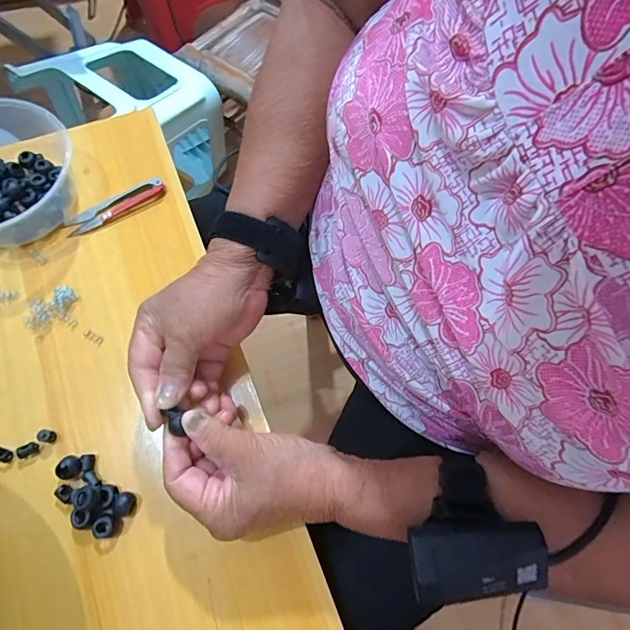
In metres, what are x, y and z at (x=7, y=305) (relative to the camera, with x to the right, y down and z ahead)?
(-0.276, -0.008, 0.377)

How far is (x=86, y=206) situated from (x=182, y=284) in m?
0.186

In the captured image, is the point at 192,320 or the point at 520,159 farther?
the point at 192,320

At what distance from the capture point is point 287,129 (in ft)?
0.967

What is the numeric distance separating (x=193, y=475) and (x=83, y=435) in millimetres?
120

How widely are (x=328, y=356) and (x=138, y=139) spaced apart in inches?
21.88

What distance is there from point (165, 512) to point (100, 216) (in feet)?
0.903

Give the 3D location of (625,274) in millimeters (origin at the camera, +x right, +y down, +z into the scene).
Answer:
(111, -15, 151)

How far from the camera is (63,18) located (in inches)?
43.49

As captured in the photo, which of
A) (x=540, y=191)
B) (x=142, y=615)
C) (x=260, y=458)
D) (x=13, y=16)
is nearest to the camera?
(x=540, y=191)

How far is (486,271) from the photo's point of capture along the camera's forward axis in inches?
7.96

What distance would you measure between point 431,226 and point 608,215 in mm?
76

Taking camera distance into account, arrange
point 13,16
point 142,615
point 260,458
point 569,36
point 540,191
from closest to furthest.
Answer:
point 569,36 < point 540,191 < point 260,458 < point 142,615 < point 13,16

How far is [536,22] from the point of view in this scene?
14.9cm

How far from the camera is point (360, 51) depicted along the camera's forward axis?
8.91 inches

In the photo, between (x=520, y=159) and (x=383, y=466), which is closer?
(x=520, y=159)

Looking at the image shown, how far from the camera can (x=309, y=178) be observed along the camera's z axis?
31.4 centimetres

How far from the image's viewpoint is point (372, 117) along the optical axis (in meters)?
0.210

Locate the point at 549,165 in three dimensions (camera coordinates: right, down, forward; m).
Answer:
(0.089, -0.056, 0.159)

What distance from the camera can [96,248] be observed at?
1.320ft

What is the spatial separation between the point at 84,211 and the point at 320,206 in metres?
0.243

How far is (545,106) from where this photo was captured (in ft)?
0.506

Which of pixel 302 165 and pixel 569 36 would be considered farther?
pixel 302 165
